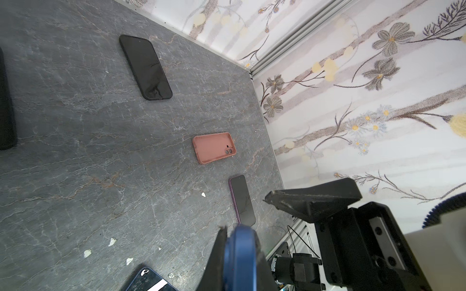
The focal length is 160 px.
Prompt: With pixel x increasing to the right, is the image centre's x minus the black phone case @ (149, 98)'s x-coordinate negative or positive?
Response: positive

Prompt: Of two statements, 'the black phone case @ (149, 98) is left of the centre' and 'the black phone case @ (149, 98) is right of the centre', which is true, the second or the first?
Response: the first

